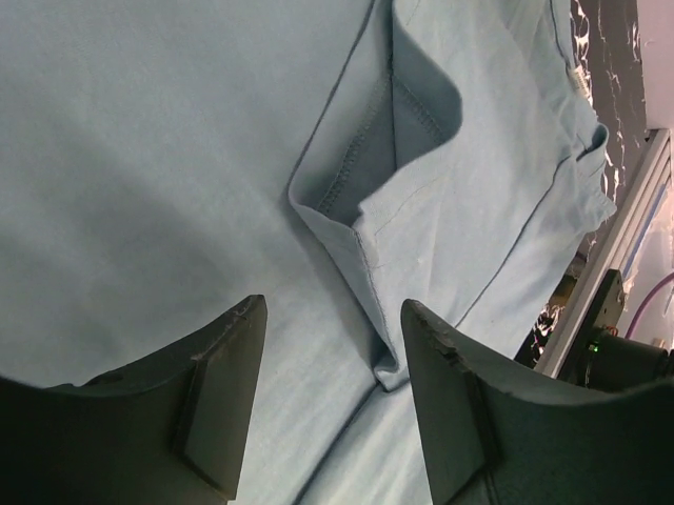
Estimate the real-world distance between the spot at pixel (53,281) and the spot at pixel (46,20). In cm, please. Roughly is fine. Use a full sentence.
The vector from the spot at pixel (53,281) to the spot at pixel (46,20) has a length of 7 centimeters.

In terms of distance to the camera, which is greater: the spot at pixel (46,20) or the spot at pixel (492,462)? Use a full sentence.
As for the spot at pixel (46,20) and the spot at pixel (492,462), the farther away is the spot at pixel (46,20).

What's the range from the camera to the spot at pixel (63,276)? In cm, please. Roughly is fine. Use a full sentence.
Seen from the camera, the spot at pixel (63,276) lies at a depth of 12 centimeters.

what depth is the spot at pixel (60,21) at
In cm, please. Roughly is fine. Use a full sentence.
The spot at pixel (60,21) appears at a camera distance of 11 centimeters.

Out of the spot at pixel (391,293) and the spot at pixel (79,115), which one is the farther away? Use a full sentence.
Between the spot at pixel (391,293) and the spot at pixel (79,115), the more distant from the lens is the spot at pixel (391,293).

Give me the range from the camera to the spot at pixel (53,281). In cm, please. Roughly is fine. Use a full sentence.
The spot at pixel (53,281) sits 12 centimeters from the camera.

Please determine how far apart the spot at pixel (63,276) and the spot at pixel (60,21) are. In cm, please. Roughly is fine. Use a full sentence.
The spot at pixel (60,21) lies at a distance from the spot at pixel (63,276) of about 7 centimeters.

